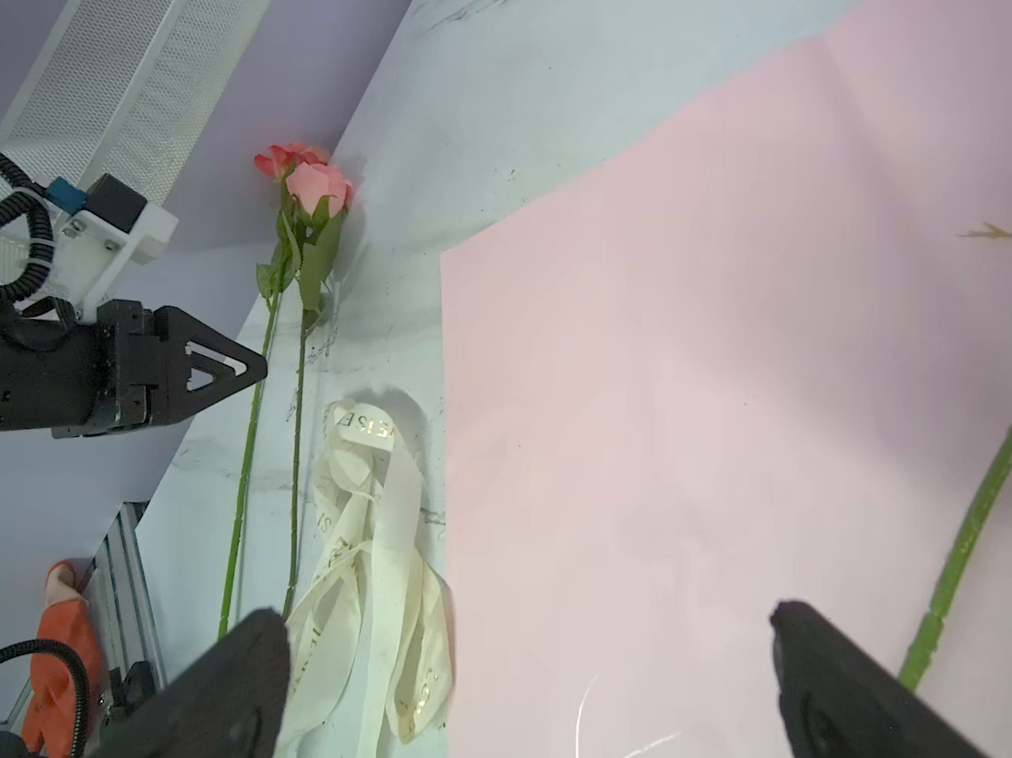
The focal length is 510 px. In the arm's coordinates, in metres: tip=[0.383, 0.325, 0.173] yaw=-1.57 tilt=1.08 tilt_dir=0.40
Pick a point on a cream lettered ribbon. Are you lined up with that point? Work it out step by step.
Cream lettered ribbon: pixel (367, 510)
Spot straight below the gripper: (738, 626)
Offset right in the image ≈ -0.219 m
Offset up in the image ≈ 0.063 m
Image right, in the arm's axes = (cos(yaw), sin(yaw)) = (cos(-1.57), sin(-1.57)) = (0.001, -1.000)
Image up, in the arm's axes = (-sin(yaw), cos(yaw)) = (1.000, 0.001)
Move = offset right · image right + offset up · image up = -0.219 · (0.001, -1.000) + 0.063 · (1.000, 0.001) = (0.063, 0.219) m
New position = tip + move = (0.383, 0.325) + (0.063, 0.219) = (0.446, 0.544) m
Distance to move = √(0.063² + 0.219²) = 0.228 m
Lined up (within 0.02 m)? 0.228 ≥ 0.02, so no
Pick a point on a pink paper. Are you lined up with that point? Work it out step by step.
Pink paper: pixel (745, 359)
Spot straight below the gripper: (738, 626)
Offset right in the image ≈ 0.024 m
Offset up in the image ≈ 0.101 m
Image right, in the arm's axes = (cos(yaw), sin(yaw)) = (cos(-1.57), sin(-1.57)) = (0.001, -1.000)
Image up, in the arm's axes = (-sin(yaw), cos(yaw)) = (1.000, 0.001)
Move = offset right · image right + offset up · image up = 0.024 · (0.001, -1.000) + 0.101 · (1.000, 0.001) = (0.101, -0.024) m
New position = tip + move = (0.383, 0.325) + (0.101, -0.024) = (0.484, 0.301) m
Distance to move = √(0.101² + (-0.024)²) = 0.104 m
Lined up (within 0.02 m)? 0.104 ≥ 0.02, so no
